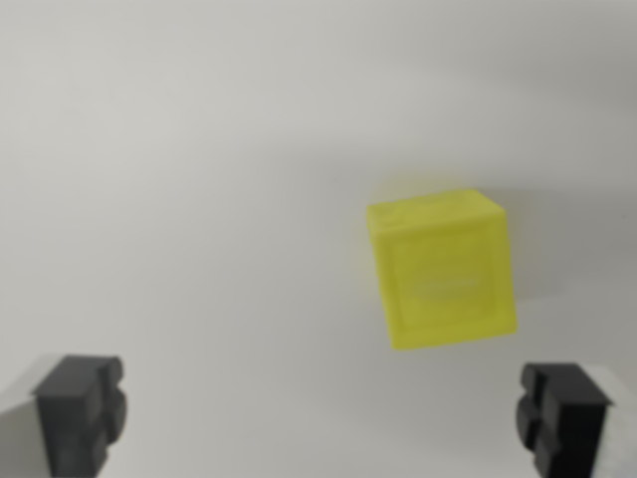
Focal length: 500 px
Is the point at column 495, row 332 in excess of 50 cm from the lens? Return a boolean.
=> False
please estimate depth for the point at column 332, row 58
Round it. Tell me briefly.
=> 24 cm.
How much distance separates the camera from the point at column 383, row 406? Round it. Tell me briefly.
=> 29 cm or so.
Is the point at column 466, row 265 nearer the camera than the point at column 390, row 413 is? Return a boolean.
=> True
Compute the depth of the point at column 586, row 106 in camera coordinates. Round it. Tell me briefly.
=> Depth: 24 cm.
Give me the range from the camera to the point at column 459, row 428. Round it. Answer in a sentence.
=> I'd say 29 cm.
